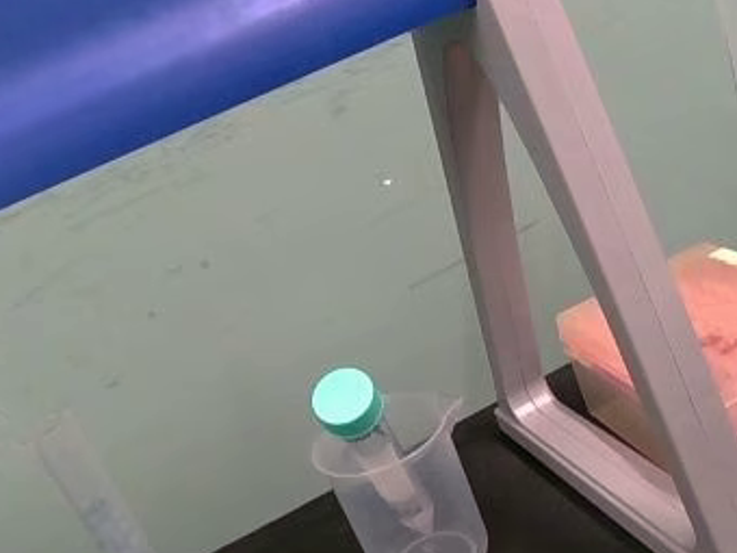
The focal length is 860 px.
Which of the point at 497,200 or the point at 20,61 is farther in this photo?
the point at 497,200

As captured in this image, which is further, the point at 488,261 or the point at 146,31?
the point at 488,261

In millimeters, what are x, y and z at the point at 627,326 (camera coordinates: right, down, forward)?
(77, 15, 256)

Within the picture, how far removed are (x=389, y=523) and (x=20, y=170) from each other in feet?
0.607

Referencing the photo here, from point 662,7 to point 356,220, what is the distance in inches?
12.13

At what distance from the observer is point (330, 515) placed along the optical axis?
0.429 metres

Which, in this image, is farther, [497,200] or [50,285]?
[50,285]

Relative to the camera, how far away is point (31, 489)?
684 mm

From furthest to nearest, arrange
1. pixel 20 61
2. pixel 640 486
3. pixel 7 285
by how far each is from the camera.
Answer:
pixel 7 285 > pixel 640 486 > pixel 20 61

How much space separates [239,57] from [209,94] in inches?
0.54

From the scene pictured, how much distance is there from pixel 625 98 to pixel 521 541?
488 mm

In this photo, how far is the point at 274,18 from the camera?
10.05 inches

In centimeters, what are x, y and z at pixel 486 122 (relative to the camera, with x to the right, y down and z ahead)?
(4.4, -5.7, 32.8)

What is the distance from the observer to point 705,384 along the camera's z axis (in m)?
0.255

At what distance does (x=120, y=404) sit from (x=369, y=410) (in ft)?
1.420

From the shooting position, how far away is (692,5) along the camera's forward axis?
731mm

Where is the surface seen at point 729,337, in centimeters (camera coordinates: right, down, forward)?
(13.1, 2.2, 31.2)

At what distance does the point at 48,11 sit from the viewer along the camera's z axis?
244 millimetres

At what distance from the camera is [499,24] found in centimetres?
25.6

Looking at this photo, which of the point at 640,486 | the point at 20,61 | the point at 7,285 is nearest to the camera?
the point at 20,61

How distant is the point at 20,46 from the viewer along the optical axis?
0.242 meters

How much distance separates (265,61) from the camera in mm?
256

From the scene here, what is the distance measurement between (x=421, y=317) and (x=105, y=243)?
0.263m
